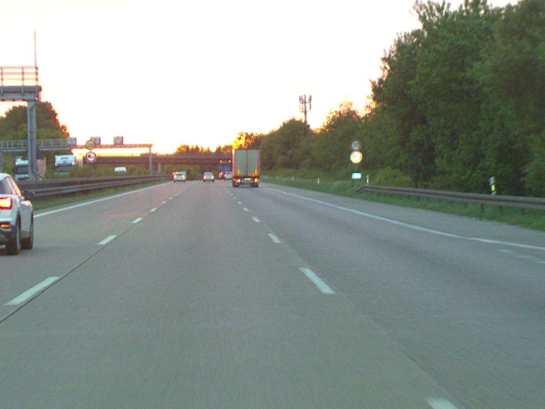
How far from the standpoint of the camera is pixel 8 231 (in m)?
32.6

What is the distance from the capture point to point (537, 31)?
7927cm

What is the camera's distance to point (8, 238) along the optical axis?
107ft

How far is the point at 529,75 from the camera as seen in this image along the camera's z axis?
257ft

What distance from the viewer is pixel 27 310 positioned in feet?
70.7
